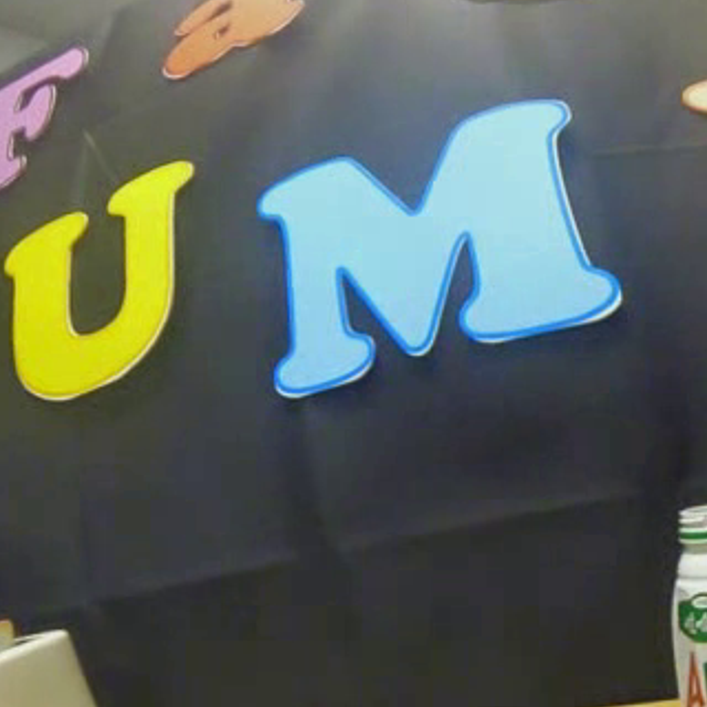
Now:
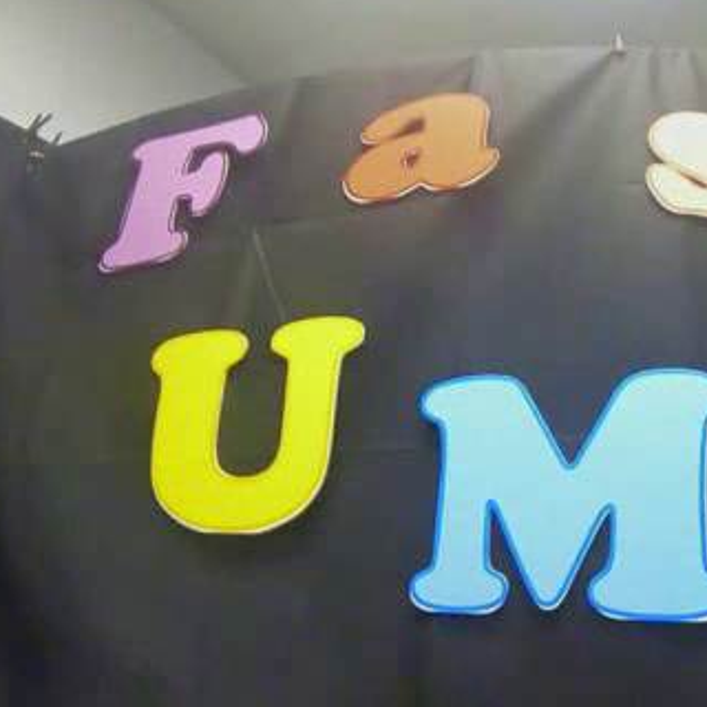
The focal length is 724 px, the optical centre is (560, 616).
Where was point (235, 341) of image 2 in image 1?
[75, 220]
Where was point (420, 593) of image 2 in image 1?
[285, 380]
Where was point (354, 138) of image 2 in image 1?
[169, 35]
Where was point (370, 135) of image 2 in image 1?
[183, 29]
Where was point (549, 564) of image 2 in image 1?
[412, 308]
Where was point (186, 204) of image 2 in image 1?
[21, 134]
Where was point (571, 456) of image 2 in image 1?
[414, 203]
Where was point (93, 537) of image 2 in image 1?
out of view
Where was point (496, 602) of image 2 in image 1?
[364, 364]
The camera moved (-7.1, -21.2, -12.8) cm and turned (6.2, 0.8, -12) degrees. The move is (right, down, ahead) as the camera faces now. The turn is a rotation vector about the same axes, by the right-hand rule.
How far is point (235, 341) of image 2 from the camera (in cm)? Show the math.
Match in image 1: (75, 220)
Lens distortion: too large to triangulate
Estimated depth ≈ 80.5 cm
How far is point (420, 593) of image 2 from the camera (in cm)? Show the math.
Match in image 1: (285, 380)
Lens distortion: too large to triangulate
Estimated depth ≈ 79.5 cm
